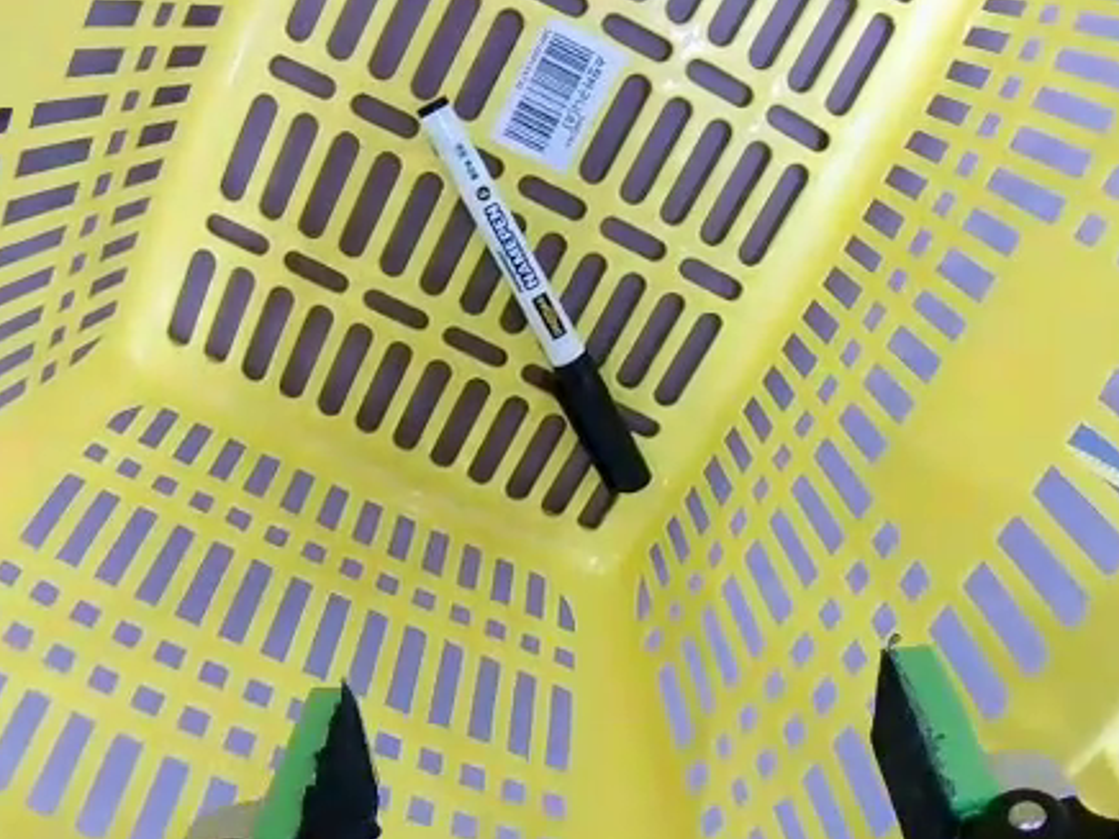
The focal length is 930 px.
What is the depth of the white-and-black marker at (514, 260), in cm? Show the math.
Actual span ≈ 13.6 cm
Edge pixels: (433, 104), (634, 491)
Span in pixels = √((634 - 433)² + (491 - 104)²) = 436 px
Depth = focal length · actual span / span in pixels = 930 · 13.6 / 436 = 29.0 cm
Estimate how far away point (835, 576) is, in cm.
21.4
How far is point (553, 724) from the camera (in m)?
0.258
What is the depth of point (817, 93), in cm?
25.9
